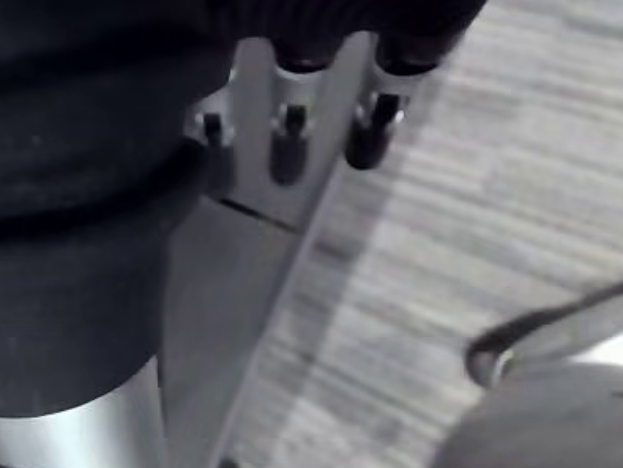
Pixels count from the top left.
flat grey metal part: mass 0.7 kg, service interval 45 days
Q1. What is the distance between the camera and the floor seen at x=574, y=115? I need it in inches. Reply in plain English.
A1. The floor seen at x=574, y=115 lies at roughly 25.4 inches from the camera.

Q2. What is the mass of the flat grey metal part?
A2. 0.7 kg

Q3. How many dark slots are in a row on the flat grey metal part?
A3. Three slots

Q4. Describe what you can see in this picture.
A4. A close, blurry view shows black and silver mechanical parts on the left, a streaky grey floor, and part of a grey object with a dark edge at the lower right.

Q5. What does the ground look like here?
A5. It is a light grey floor with a streaky, striped pattern.

